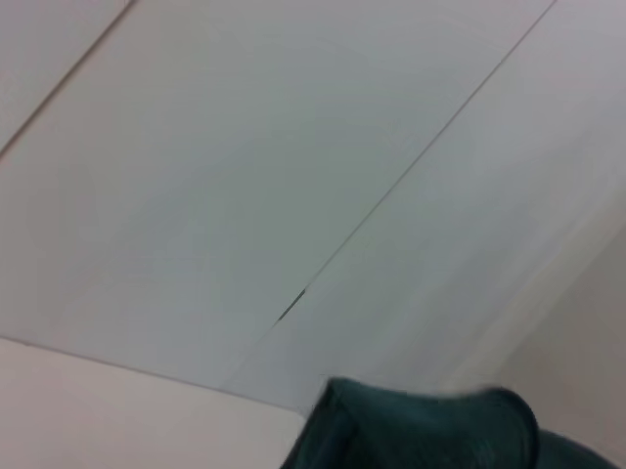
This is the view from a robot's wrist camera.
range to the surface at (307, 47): 46.5 cm
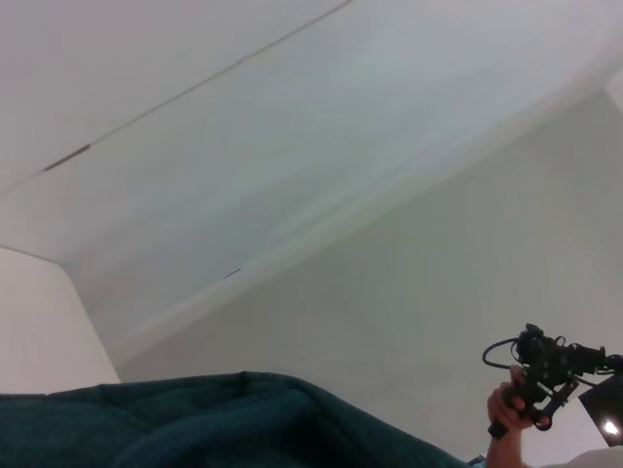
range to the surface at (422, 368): 165.0 cm
